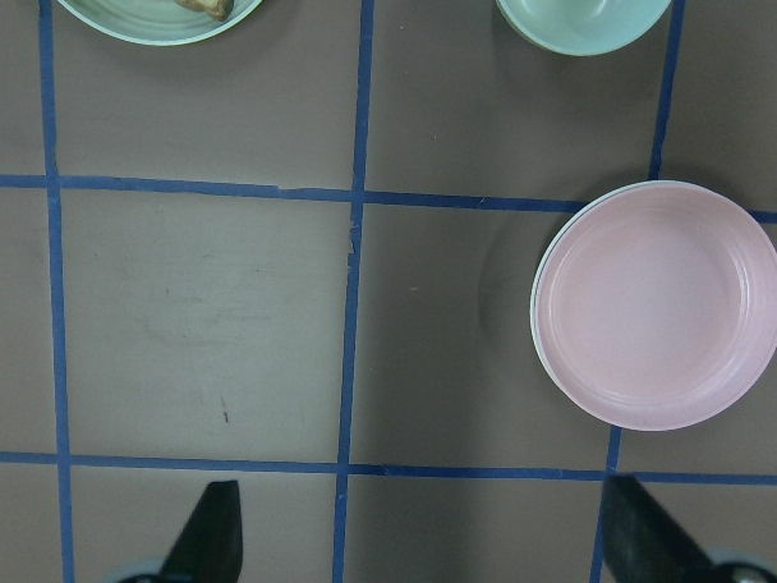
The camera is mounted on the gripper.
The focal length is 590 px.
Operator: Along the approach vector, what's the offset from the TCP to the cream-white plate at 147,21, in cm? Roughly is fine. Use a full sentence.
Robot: Looking down the gripper's axis, the fingertips are behind the cream-white plate at 147,21 by 31 cm.
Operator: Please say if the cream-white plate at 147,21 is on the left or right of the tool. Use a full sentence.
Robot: To grasp the cream-white plate at 147,21, the jaws have to slide left.
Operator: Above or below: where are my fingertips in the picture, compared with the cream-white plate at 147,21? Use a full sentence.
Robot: The fingertips appear below the cream-white plate at 147,21 in the picture.
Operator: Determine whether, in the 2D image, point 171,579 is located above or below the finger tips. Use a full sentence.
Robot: Point 171,579 appears below the finger tips in the 2D image.
